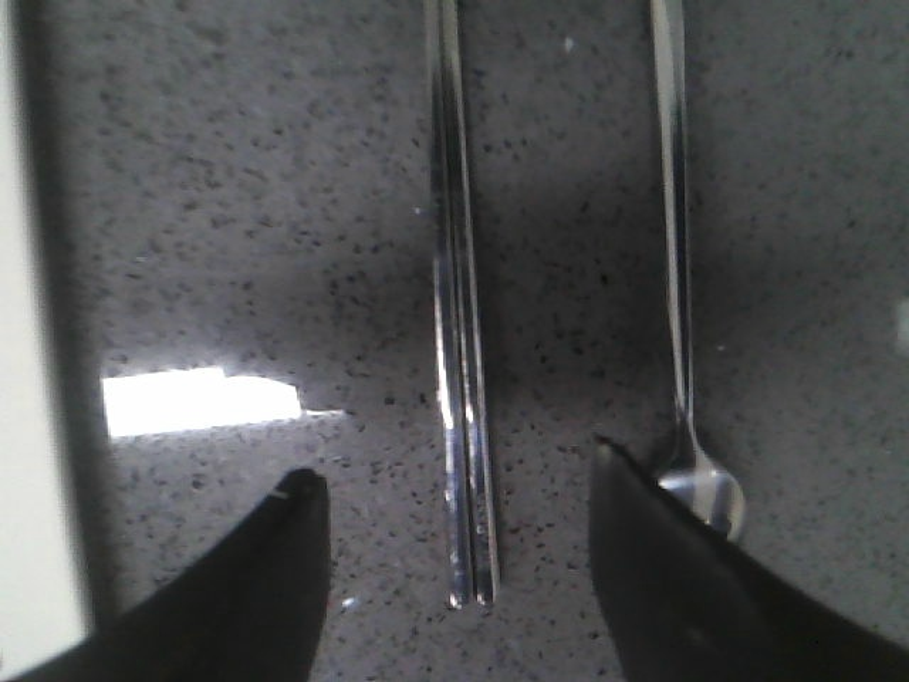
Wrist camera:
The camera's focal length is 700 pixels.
In 3D, how far are the fingertips from the spoon located at x=692, y=476?
(A) 23 centimetres
(B) 10 centimetres
Answer: (B) 10 centimetres
